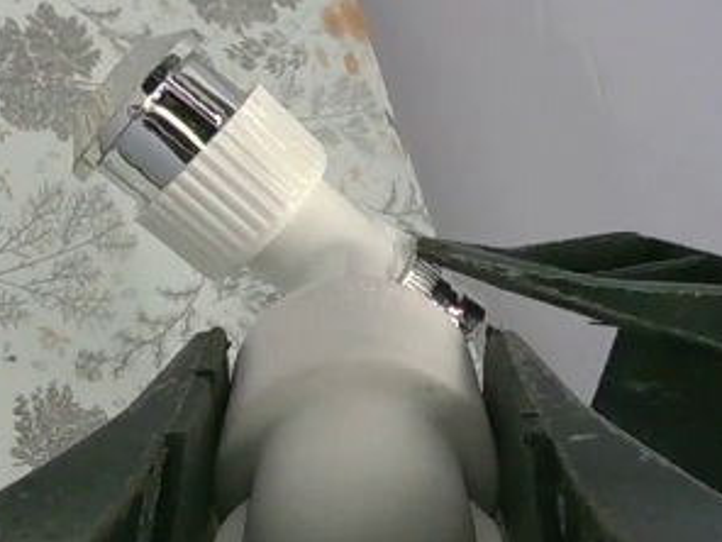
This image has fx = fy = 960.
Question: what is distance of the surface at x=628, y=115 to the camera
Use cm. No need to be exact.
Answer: 80

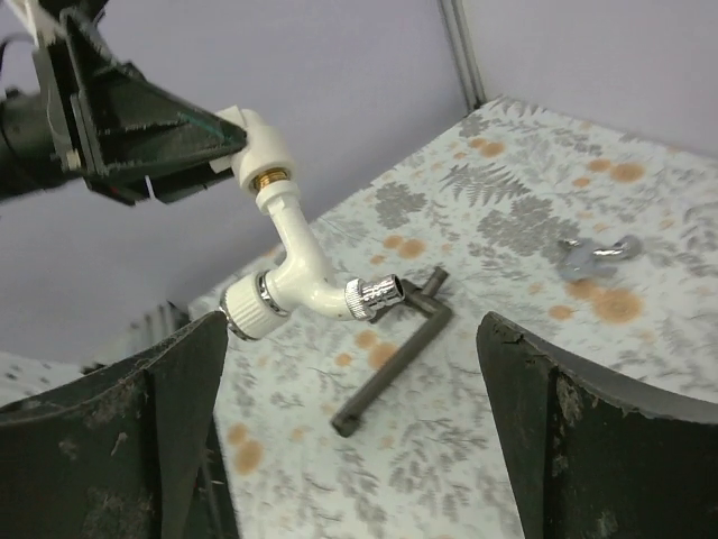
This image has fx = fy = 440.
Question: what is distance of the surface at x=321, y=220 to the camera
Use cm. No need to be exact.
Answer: 80

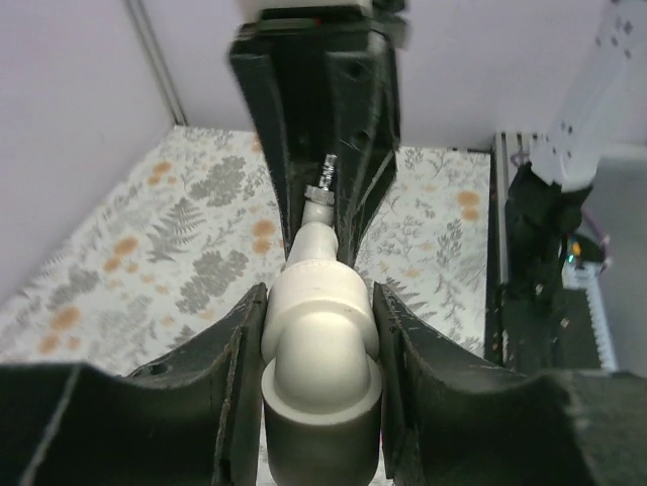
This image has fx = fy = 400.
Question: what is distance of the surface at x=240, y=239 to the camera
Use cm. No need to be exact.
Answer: 66

